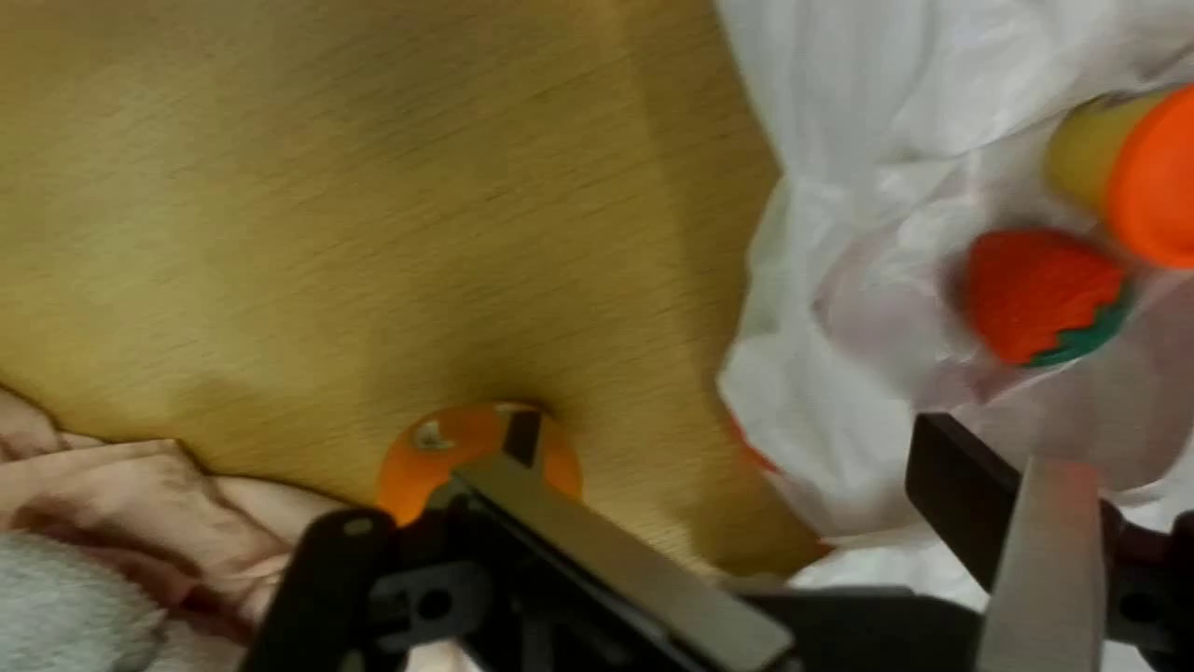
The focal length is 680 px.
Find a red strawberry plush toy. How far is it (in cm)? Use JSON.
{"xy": [1035, 294], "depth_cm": 22.6}
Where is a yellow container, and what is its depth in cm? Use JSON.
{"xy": [1087, 158], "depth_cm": 20.9}
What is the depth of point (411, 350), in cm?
28.6
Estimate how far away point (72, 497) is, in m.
0.297
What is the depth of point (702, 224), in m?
0.255
